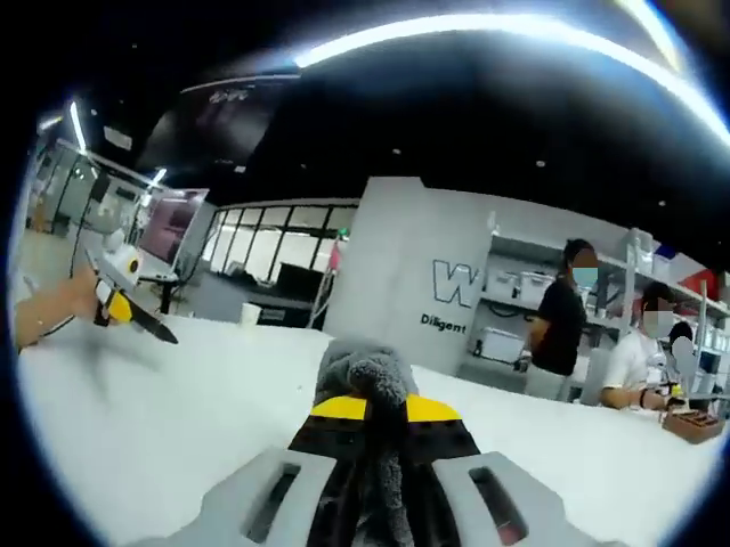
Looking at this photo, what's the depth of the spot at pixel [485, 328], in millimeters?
Looks like 2058 millimeters.
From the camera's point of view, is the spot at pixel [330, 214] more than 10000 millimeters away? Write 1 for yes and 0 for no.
0
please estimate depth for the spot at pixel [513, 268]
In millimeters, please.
I'd estimate 2299 millimeters.
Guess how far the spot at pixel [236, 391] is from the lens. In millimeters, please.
Close to 340 millimeters.
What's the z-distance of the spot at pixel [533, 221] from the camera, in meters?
Around 2.348 meters.
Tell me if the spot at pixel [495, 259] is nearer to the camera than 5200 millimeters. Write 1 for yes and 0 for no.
1
